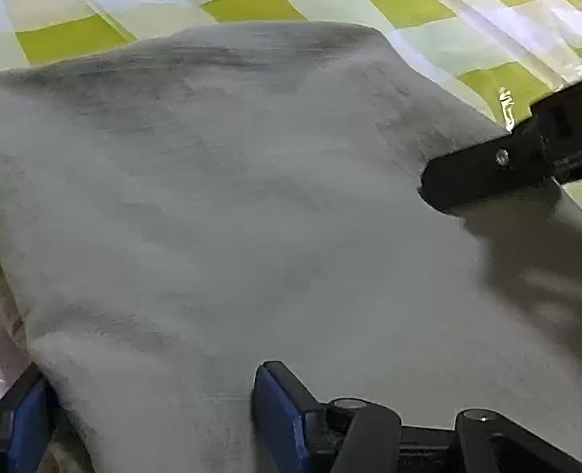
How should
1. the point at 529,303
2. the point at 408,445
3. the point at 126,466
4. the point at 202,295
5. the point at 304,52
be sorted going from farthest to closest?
1. the point at 304,52
2. the point at 529,303
3. the point at 202,295
4. the point at 126,466
5. the point at 408,445

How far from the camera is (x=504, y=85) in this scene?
1.101 feet

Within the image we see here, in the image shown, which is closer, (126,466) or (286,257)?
(126,466)

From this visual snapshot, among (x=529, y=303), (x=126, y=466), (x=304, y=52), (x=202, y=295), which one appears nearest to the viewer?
(x=126, y=466)

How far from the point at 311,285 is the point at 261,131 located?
0.063 meters

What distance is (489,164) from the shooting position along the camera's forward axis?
20.0 centimetres

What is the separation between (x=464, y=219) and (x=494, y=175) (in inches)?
0.85

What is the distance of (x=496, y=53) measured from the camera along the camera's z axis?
1.171ft

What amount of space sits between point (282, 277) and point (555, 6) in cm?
39.2

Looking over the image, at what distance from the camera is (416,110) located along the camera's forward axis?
0.810 feet

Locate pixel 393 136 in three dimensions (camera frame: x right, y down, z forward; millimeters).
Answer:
(42, -39, 236)

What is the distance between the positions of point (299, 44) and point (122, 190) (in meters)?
0.111

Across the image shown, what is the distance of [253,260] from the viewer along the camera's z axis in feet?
0.592

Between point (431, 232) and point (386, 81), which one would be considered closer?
point (431, 232)

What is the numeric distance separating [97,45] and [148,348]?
201 millimetres

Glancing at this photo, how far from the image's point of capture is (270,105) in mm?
223

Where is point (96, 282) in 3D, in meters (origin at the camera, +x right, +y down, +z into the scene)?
(-0.051, 0.012, 0.154)

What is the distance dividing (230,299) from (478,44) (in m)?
0.277

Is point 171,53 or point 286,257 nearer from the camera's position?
point 286,257

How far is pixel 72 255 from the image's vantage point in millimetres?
156

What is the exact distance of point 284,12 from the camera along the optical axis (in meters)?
0.349

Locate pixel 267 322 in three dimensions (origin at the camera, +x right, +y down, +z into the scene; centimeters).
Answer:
(-0.6, 2.4, 16.9)

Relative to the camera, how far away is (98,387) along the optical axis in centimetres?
13.6
